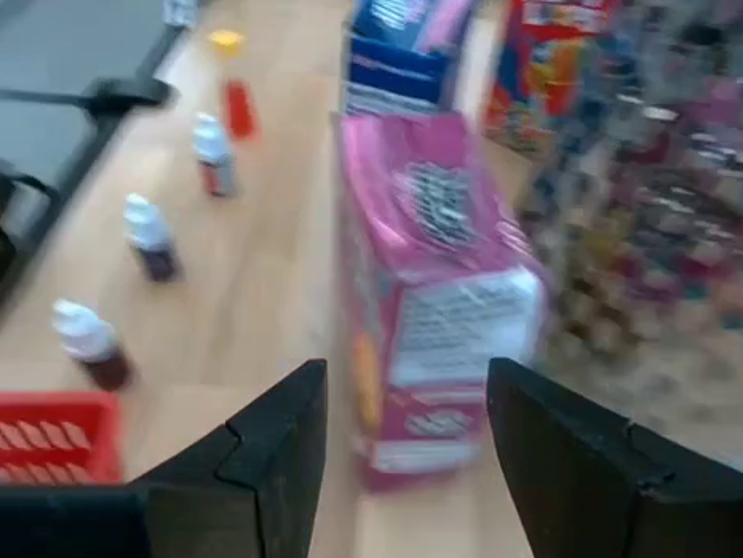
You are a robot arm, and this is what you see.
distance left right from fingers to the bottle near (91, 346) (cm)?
11.7 centimetres left.
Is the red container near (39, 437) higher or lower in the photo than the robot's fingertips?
Lower.
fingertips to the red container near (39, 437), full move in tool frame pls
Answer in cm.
11.6 centimetres left; 5.0 centimetres down; 4.7 centimetres forward.
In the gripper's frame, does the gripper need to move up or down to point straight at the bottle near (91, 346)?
Down.
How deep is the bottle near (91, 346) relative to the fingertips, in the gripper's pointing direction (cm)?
9.0 centimetres.
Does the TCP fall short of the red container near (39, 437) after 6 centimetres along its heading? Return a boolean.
False
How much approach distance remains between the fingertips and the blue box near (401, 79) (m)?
0.118 metres.
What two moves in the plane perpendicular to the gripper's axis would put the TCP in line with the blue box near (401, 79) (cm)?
0.7 centimetres right; 6.2 centimetres up.
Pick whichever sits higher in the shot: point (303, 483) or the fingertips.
The fingertips.
